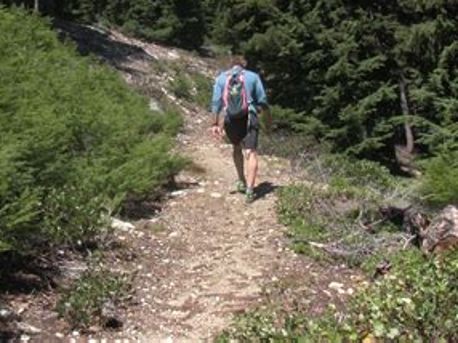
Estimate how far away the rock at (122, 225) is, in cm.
850.0
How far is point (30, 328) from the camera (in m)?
5.559
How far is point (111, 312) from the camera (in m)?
5.961
